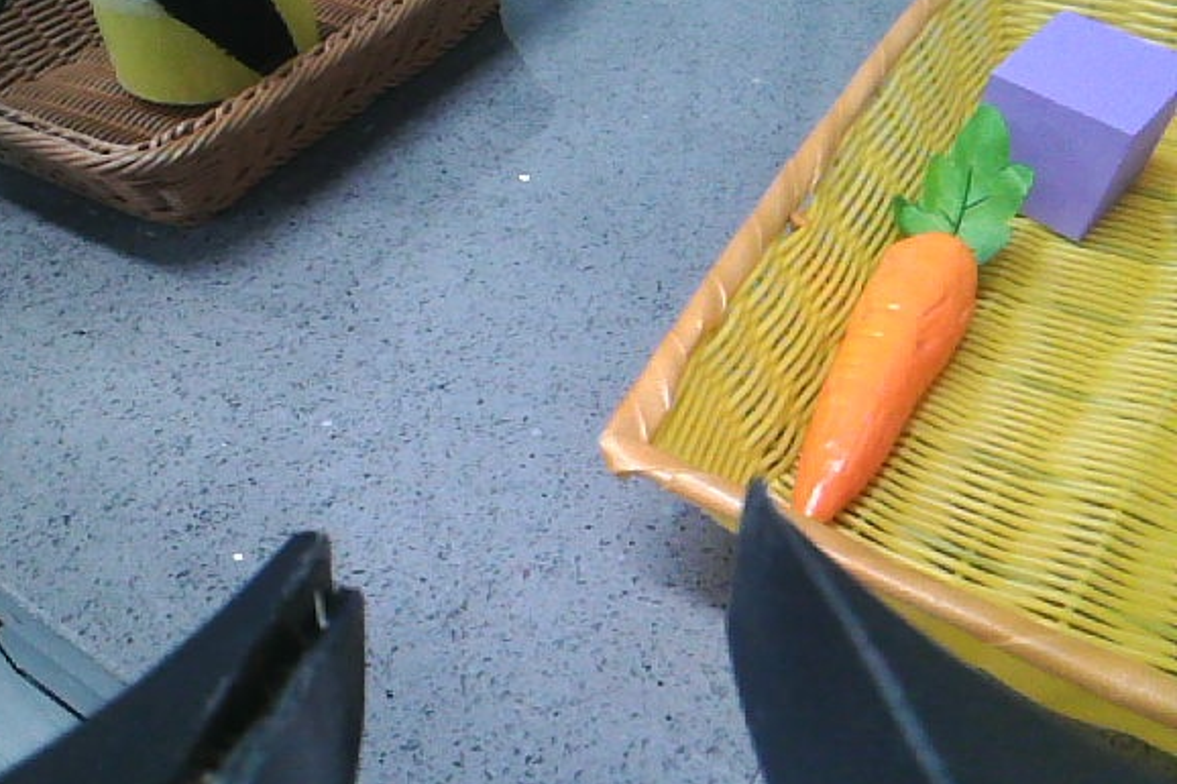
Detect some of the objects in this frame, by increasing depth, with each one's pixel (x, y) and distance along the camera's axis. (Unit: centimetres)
orange toy carrot: [917, 306]; 35.6 cm
purple block: [1086, 102]; 39.4 cm

